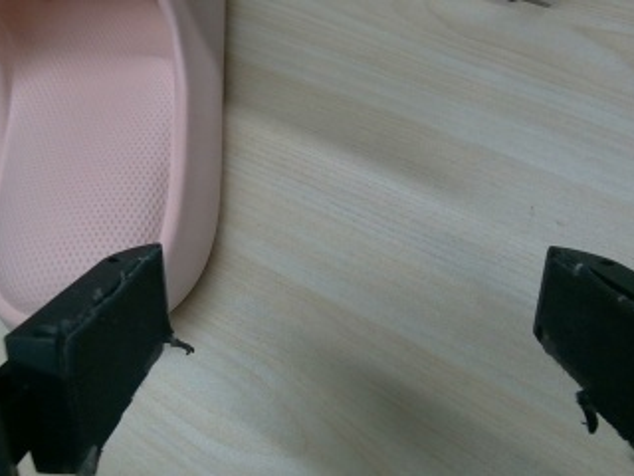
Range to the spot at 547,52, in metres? 0.181 m
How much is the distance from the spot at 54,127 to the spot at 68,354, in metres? 0.136 m
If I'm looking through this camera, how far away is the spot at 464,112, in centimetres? 17.7 cm
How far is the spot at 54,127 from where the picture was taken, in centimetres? 16.4 cm
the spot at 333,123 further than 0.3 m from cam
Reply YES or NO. NO
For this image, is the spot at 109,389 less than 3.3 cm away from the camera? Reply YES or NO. NO
